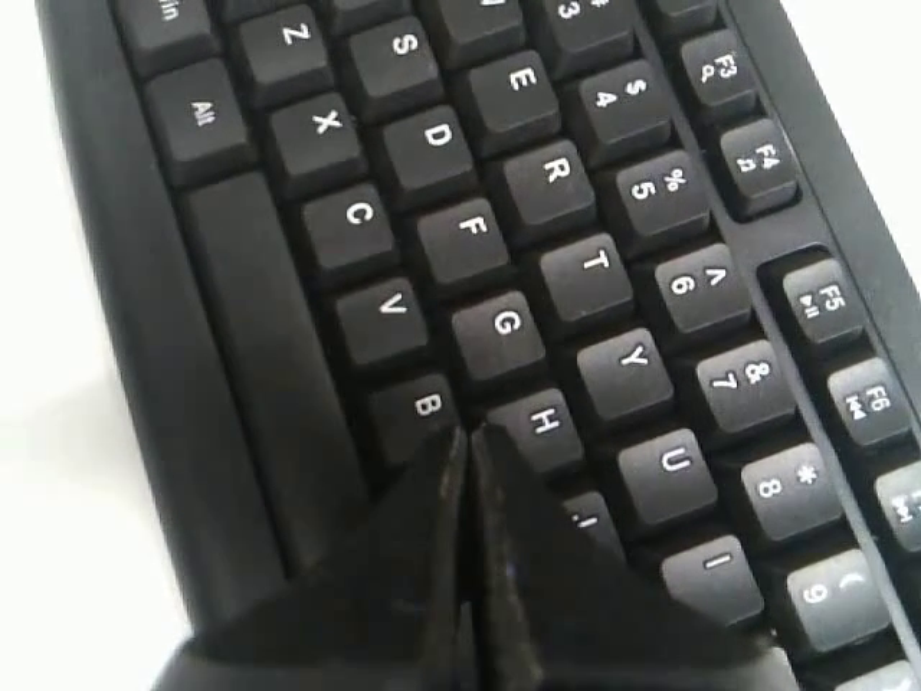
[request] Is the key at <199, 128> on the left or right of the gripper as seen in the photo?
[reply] Left for the key at <199, 128>.
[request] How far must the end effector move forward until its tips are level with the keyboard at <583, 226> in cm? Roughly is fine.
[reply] Something like 3 centimetres.
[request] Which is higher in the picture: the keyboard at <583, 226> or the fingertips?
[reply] The keyboard at <583, 226> is higher in the picture.
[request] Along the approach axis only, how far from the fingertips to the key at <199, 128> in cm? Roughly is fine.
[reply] 4 centimetres more.
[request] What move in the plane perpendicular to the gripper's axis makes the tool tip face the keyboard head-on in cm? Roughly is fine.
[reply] Approximately 2 centimetres to the right and 4 centimetres up.
